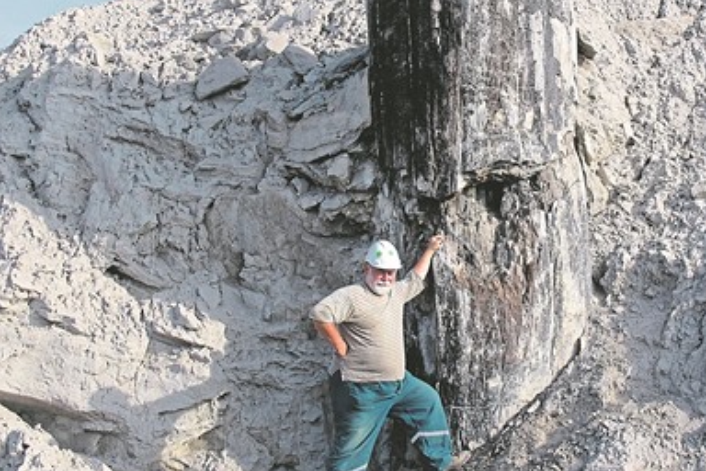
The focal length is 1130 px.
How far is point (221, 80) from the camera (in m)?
6.621
